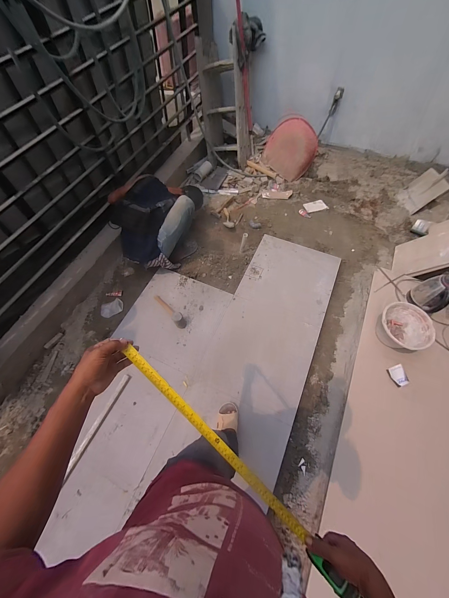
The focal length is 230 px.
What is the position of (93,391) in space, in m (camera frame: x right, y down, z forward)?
(-0.241, 0.172, 0.423)

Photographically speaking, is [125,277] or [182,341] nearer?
[182,341]

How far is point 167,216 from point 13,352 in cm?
111.8

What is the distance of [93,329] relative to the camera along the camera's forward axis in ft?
4.867

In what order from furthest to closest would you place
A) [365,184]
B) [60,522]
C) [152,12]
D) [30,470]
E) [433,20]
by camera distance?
[365,184] > [152,12] > [433,20] > [60,522] > [30,470]

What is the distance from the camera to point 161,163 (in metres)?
2.057

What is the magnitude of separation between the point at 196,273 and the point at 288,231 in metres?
0.830

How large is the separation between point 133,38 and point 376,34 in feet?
4.791

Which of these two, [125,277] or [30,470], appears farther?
[125,277]

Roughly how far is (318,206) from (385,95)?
2.636 ft

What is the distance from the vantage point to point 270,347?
1.353 metres

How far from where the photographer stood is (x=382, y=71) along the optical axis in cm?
153.6

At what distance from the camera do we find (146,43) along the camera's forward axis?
151.8 centimetres

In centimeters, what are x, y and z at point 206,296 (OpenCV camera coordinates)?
(-12.3, -1.8, 156.2)

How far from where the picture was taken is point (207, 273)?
5.360 feet

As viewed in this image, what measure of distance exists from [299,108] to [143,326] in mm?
2105

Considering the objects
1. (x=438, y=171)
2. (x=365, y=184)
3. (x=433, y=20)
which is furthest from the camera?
(x=365, y=184)

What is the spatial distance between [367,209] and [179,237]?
1557mm

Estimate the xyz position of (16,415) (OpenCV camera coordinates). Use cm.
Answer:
(-112.3, 63.3, 124.1)

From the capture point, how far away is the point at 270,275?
1.593 metres

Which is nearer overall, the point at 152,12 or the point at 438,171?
the point at 152,12

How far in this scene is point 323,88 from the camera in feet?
5.646

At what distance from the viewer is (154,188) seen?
142.6 cm
